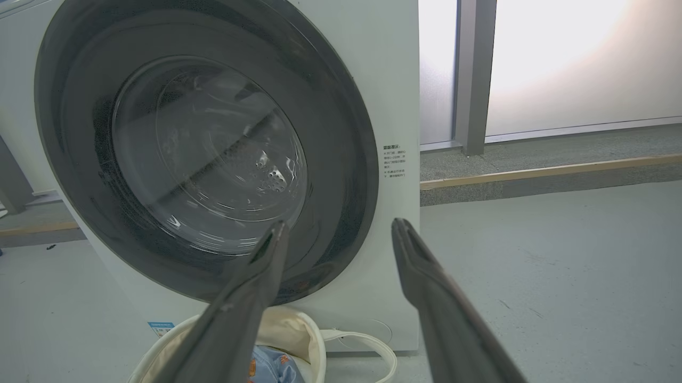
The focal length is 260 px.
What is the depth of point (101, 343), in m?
0.710
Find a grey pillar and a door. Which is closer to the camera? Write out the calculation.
Grey pillar: at (471, 74), depth ≈ 111.9 cm
Door: at (341, 176), depth ≈ 34.1 cm
Compare the depths: 34.1 < 111.9
Closer: door
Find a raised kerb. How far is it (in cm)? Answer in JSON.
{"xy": [533, 173], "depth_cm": 103.1}
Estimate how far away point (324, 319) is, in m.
0.514
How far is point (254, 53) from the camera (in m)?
0.294
